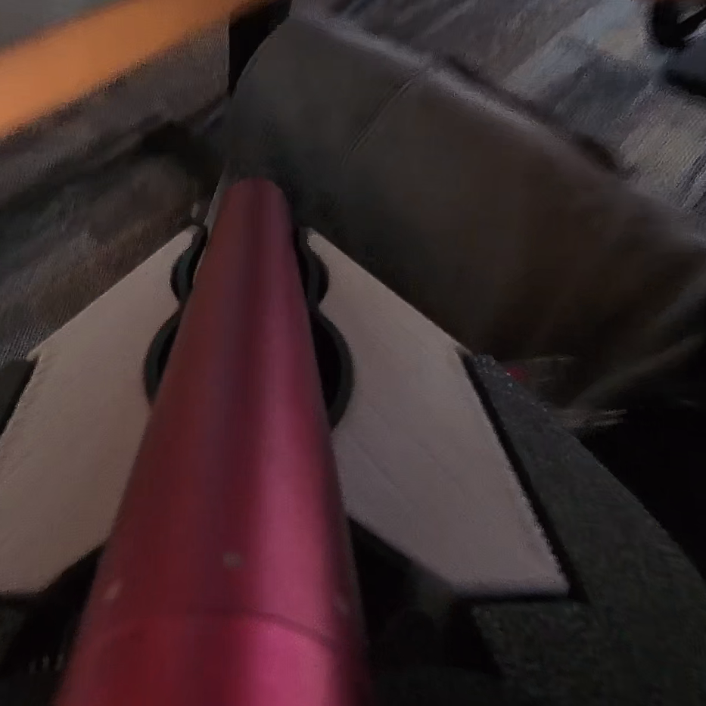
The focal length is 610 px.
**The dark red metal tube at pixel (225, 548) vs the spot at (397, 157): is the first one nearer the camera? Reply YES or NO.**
YES.

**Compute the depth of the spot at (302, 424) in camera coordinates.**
7.4 centimeters.

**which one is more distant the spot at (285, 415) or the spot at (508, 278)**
The spot at (508, 278).

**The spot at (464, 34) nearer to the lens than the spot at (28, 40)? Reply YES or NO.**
NO.

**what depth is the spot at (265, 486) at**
6.3 centimeters.

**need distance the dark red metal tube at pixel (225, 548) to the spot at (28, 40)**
22.1 centimeters.

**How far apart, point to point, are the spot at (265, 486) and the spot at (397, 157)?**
29.3 centimeters.

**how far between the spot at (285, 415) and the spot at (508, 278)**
24.9 centimeters.

